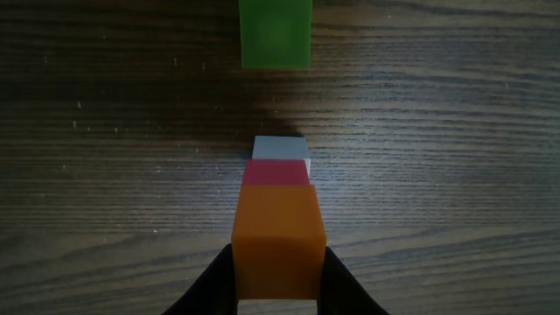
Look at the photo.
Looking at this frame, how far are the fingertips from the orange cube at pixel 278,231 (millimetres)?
21 mm

